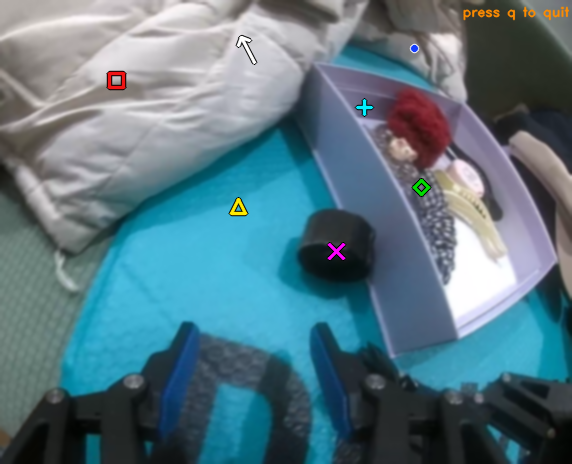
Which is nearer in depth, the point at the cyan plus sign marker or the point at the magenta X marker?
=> Pretty sure it's the point at the magenta X marker.
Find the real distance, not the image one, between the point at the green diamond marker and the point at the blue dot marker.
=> 25.1 cm
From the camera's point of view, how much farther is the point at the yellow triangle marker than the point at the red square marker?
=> 6.3 cm.
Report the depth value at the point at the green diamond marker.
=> 20.4 cm.
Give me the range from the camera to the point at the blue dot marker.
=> It's 29.5 cm away.
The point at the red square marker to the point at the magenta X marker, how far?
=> About 15.7 cm apart.
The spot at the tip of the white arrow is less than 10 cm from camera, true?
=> no
